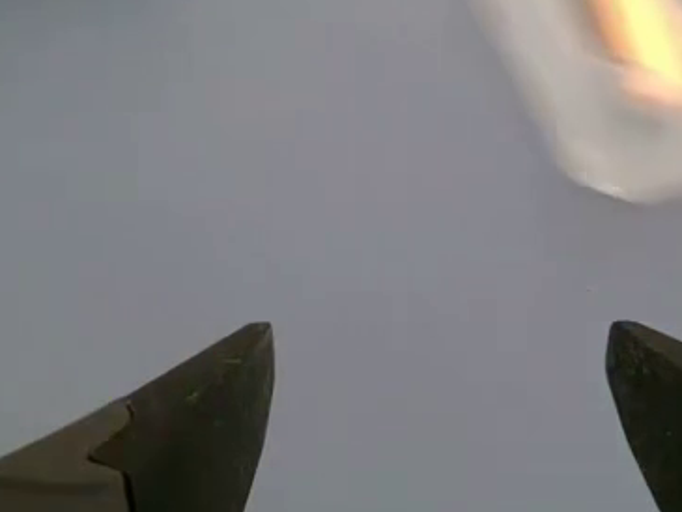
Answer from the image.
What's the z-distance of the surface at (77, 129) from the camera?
Approximately 280 mm.
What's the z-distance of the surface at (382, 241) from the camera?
Approximately 258 mm.
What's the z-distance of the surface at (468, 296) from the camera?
Approximately 247 mm.
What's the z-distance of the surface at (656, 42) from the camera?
Approximately 288 mm.
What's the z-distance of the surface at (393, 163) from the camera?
Approximately 276 mm.
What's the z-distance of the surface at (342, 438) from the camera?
Approximately 221 mm.
